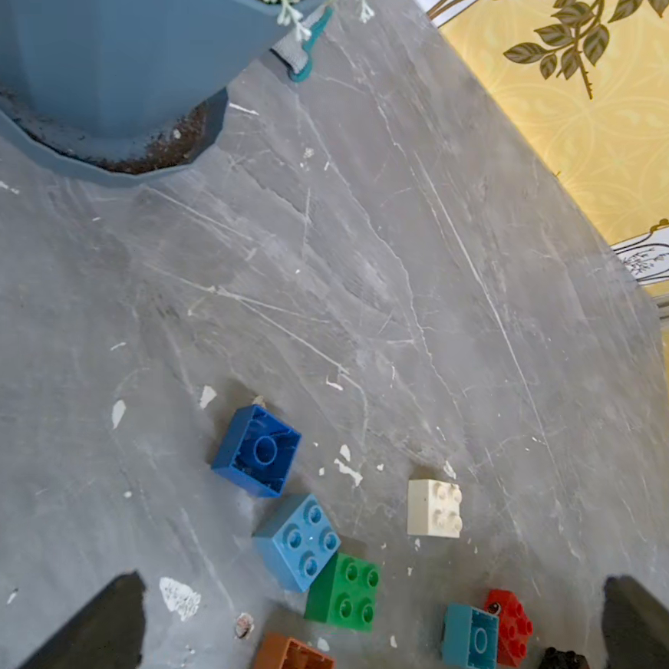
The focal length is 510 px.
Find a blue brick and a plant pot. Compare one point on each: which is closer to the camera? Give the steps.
Blue brick: at (297, 543), depth ≈ 25.0 cm
Plant pot: at (97, 37), depth ≈ 17.3 cm
Depths: 17.3 < 25.0
Answer: plant pot
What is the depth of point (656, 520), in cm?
63.1
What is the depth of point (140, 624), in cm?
9.5
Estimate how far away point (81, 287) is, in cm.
22.9
